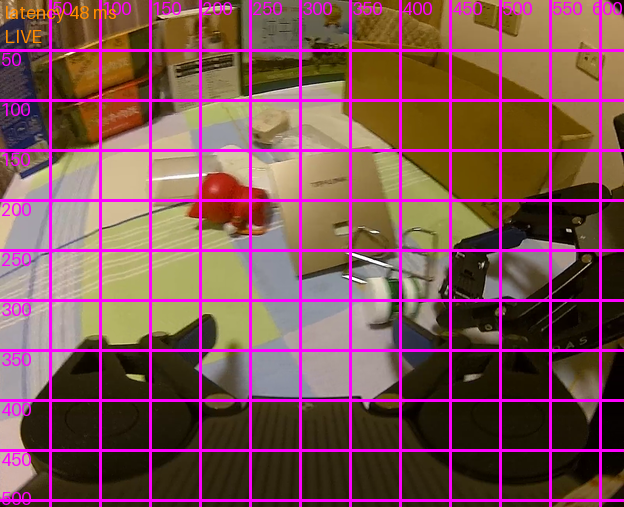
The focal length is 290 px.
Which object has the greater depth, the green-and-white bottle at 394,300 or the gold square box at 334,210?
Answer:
the gold square box
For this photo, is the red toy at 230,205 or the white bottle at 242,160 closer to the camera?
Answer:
the red toy
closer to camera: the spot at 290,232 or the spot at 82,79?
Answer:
the spot at 290,232
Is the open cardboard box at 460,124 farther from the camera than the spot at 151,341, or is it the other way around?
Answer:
the open cardboard box at 460,124
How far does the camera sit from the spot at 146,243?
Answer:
237 millimeters
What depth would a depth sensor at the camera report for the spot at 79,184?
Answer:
300 millimeters
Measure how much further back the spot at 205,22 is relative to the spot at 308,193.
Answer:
136 millimeters
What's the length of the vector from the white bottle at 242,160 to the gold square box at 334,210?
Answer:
142 millimeters
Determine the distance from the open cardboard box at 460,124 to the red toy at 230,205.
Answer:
245 millimeters
